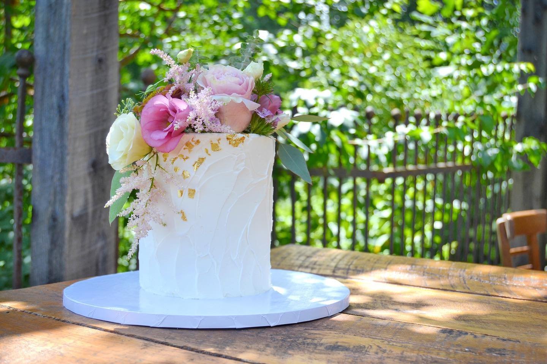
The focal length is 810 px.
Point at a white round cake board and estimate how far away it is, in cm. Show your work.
Location: (207, 313)
Opposite edges: (63, 304), (347, 302)
Apparent size = √((347 − 63)² + (304 − 302)²) = 284 px
True size ≈ 31.7 cm
Distance = focal length × true size / apparent size = 810 × 31.7 / 284 = 90.4 cm
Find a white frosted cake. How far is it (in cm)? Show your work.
Location: (214, 220)
Opposite edges: (189, 297), (238, 135)
Apparent size = √((238 − 189)² + (297 − 135)²) = 169 px
True size ≈ 19.2 cm
Distance = focal length × true size / apparent size = 810 × 19.2 / 169 = 92.0 cm
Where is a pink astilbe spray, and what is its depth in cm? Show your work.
Location: (145, 197)
Opposite edges: (129, 258), (155, 154)
Apparent size = √((155 − 129)² + (258 − 154)²) = 107 px
True size ≈ 12.0 cm
Distance = focal length × true size / apparent size = 810 × 12.0 / 107 = 90.8 cm
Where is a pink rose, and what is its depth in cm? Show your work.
Location: (230, 94)
Opposite edges: (214, 64), (247, 126)
Apparent size = √((247 − 214)² + (126 − 64)²) = 70 px
True size ≈ 7.8 cm
Distance = focal length × true size / apparent size = 810 × 7.8 / 70 = 90.3 cm
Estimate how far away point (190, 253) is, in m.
0.915
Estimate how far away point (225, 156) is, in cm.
91.5
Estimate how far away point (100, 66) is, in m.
1.328
